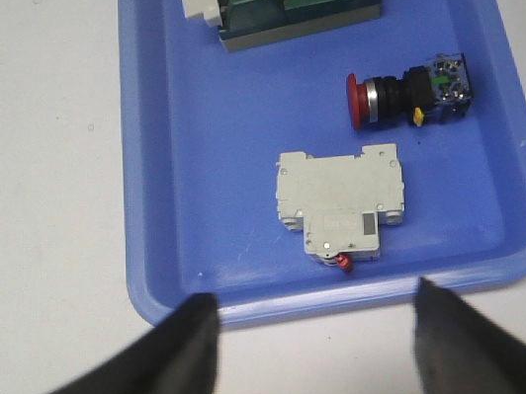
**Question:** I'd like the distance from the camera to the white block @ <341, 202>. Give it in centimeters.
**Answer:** Roughly 28.9 centimeters

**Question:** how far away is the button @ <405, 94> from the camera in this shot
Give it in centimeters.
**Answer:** Roughly 31.2 centimeters

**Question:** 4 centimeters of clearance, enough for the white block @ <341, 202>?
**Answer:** No

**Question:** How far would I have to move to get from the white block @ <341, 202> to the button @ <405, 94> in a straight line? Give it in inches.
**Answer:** Roughly 3.3 inches

